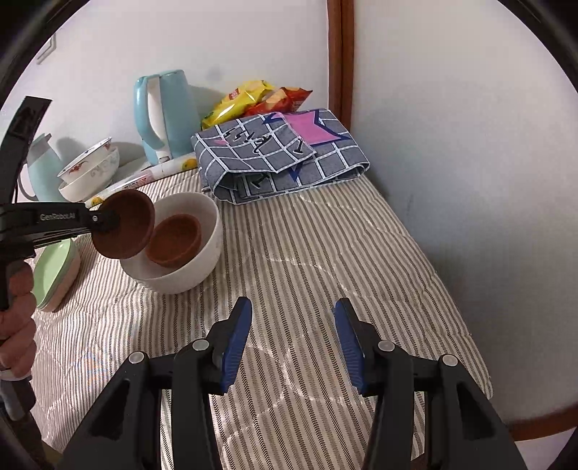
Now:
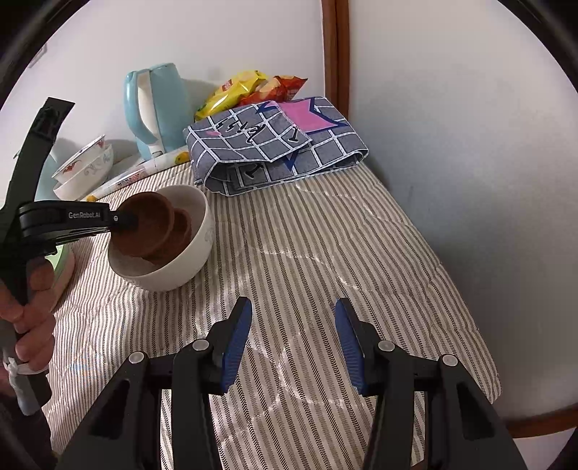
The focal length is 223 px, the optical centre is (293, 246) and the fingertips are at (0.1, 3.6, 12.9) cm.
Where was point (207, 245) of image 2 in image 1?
[217, 252]
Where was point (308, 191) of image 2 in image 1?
[311, 201]
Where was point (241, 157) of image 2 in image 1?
[249, 167]
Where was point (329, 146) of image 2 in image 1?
[332, 159]
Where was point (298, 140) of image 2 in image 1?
[303, 151]
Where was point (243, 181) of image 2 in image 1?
[250, 190]
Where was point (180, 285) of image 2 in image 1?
[188, 288]
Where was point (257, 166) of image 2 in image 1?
[263, 176]
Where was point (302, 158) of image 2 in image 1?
[306, 169]
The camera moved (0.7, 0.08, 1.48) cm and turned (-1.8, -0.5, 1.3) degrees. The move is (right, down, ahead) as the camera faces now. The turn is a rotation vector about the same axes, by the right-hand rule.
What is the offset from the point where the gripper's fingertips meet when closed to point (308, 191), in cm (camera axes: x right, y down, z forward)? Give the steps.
In image 1: (311, 201)
Lens distortion: small
Without the rotation = (311, 201) rotated by (1.8, 0.5, -1.3) degrees = (312, 193)
Disparity in x = 312 - 308 = 4 px, too small to triangulate
Depth ≈ 29.3 cm
Right of the camera ≈ 2.0 cm
Down from the camera ≈ -7.4 cm
From the fingertips = (right, down, depth) - fingertips = (2.0, -7.4, 29.3) - (0.1, 3.6, 12.9) = (1.9, -11.0, 16.4) cm
Would the fingertips close on that exact spot? no
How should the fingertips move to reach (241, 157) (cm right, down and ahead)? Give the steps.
In image 1: (249, 167)
Lens distortion: small
Without the rotation = (249, 167) rotated by (1.8, 0.5, -1.3) degrees = (249, 160)
Disparity in x = 249 - 241 = 8 px, too small to triangulate
Depth ≈ 26.8 cm
Right of the camera ≈ -6.7 cm
Down from the camera ≈ -11.5 cm
From the fingertips = (right, down, depth) - fingertips = (-6.7, -11.5, 26.8) - (0.1, 3.6, 12.9) = (-6.8, -15.1, 13.9) cm
Would the fingertips close on that exact spot? no
